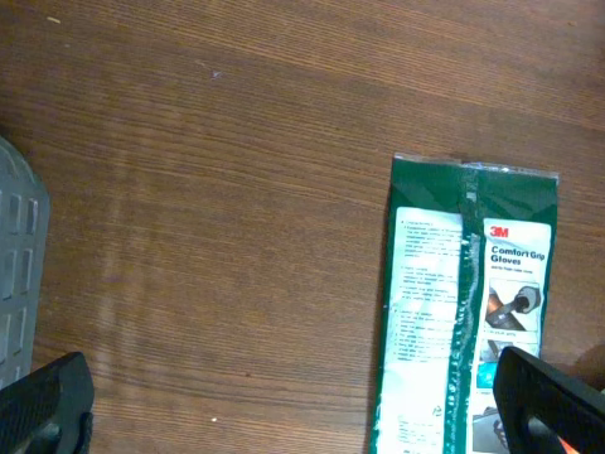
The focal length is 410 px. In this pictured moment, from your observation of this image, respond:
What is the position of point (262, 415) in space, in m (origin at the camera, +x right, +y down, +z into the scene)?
(-0.031, 0.145, 0.314)

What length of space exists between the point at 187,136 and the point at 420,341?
23.9cm

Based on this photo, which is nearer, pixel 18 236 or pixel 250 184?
pixel 18 236

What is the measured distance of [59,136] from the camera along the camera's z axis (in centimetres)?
30.5

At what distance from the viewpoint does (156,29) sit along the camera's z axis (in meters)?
0.318

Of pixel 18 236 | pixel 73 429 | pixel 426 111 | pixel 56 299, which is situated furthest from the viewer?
pixel 426 111

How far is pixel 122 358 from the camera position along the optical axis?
0.303 meters

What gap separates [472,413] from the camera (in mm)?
315

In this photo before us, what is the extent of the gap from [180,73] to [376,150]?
0.166m

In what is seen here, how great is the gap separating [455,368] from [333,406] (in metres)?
0.099

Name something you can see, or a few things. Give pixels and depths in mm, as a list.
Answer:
- glove packet (469, 314): 317 mm

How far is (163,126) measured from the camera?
315 millimetres

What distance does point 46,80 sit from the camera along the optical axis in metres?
0.306

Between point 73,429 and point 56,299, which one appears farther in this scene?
point 56,299

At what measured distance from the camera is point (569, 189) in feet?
1.161

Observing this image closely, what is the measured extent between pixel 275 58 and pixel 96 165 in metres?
0.163

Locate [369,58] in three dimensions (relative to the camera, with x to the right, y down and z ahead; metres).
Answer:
(0.055, -0.139, 0.337)

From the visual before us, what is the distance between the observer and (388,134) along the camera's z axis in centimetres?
33.7
